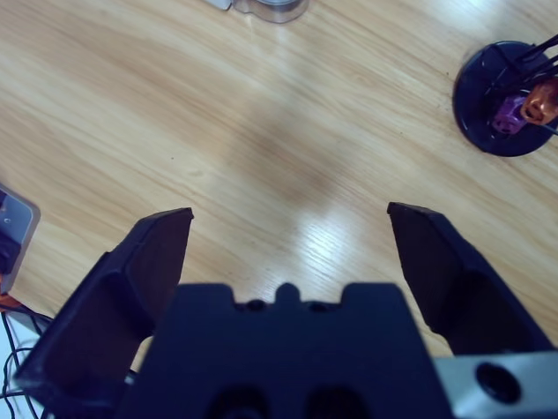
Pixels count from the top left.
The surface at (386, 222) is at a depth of 26.6 centimetres.
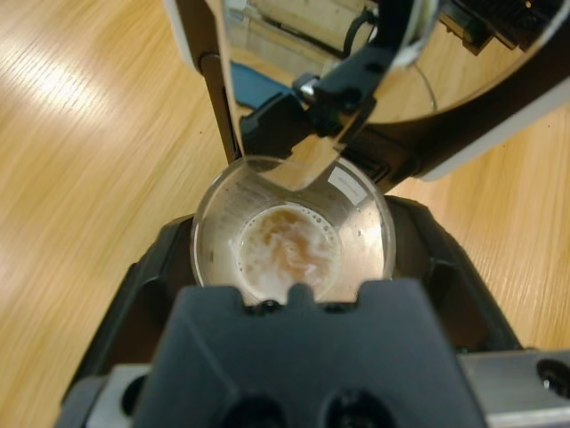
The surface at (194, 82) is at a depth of 21.6 centimetres.
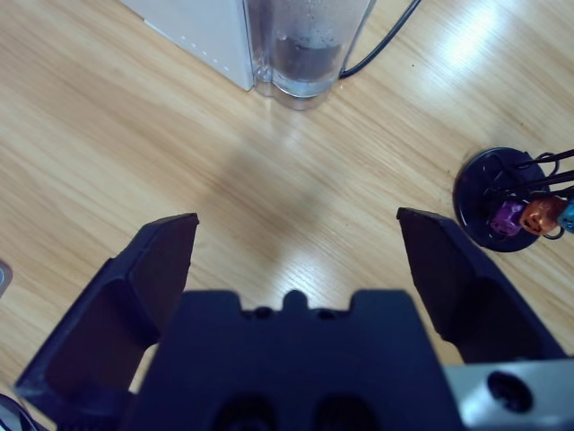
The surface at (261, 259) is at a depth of 26.3 centimetres.
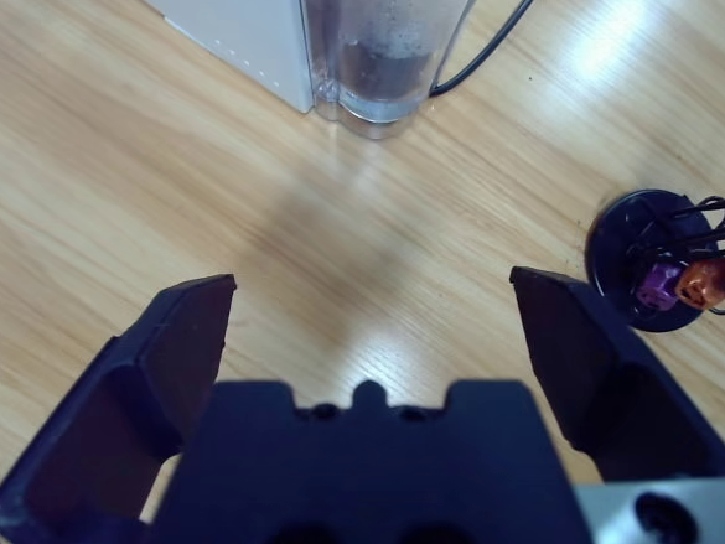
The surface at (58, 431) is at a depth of 6.2 centimetres.
